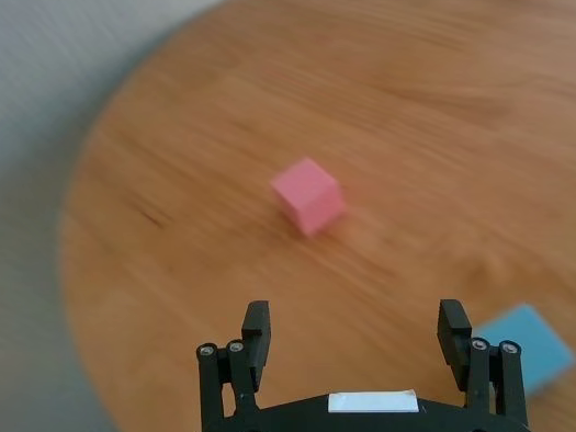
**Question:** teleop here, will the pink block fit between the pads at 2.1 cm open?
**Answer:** no

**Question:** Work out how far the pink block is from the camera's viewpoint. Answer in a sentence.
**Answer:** From the look of it, the pink block is 25.5 cm from the camera.

